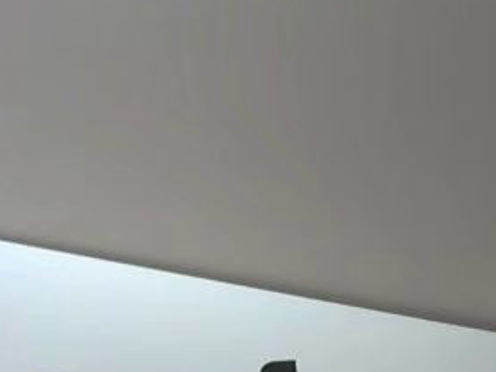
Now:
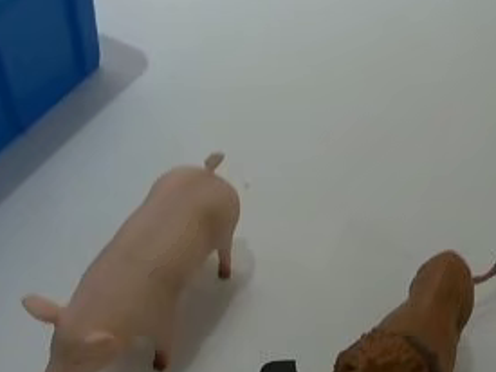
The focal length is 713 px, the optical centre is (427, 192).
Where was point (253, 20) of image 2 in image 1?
out of view
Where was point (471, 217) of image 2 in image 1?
out of view
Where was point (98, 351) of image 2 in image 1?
out of view
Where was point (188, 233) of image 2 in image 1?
out of view
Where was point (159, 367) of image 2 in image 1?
out of view
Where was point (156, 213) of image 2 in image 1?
out of view
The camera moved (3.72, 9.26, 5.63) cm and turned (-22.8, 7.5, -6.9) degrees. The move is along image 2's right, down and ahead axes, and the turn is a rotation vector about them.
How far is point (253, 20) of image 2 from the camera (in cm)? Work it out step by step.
Match in image 1: out of view, so can't triangulate
Estimated depth ≈ 40.3 cm
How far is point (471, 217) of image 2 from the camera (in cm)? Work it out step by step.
Match in image 1: out of view, so can't triangulate
Estimated depth ≈ 32.5 cm
